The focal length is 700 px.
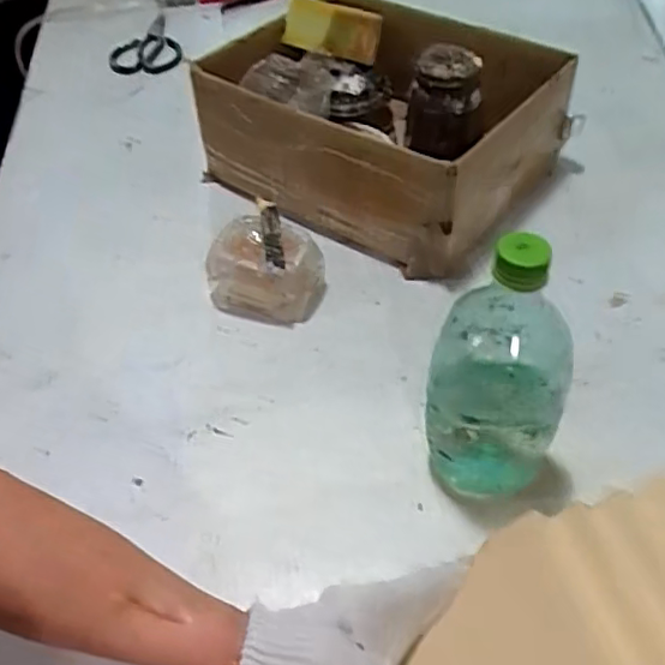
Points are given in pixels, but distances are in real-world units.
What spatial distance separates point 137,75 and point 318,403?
0.68 m

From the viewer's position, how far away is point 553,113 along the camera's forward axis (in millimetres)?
728

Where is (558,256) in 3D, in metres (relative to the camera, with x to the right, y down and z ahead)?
(0.218, -0.073, 0.676)

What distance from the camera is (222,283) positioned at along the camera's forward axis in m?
0.63

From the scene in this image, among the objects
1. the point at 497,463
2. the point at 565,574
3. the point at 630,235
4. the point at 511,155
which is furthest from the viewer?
the point at 630,235

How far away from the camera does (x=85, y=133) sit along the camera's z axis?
3.045ft

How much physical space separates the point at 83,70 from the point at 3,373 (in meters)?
0.63

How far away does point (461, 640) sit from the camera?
13.86 inches

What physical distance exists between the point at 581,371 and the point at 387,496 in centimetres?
19.4

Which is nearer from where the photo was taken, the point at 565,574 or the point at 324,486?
the point at 565,574

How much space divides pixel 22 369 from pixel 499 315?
414 mm

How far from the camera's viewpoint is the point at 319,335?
61.9 centimetres

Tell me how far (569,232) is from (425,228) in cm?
16.9

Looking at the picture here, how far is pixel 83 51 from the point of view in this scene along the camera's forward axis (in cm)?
107.5

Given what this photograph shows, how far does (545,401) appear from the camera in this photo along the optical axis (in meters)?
0.43

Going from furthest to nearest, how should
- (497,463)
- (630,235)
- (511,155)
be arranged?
(630,235) > (511,155) > (497,463)

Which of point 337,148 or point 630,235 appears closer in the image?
point 337,148

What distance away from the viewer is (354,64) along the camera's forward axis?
0.82 metres

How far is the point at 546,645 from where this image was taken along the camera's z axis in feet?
1.11

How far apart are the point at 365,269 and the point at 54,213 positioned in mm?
363

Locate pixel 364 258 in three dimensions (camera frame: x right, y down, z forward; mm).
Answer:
(31, -73, 696)

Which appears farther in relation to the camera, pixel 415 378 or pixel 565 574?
pixel 415 378

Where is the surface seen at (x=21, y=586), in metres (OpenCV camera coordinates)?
(-0.154, 0.126, 0.348)
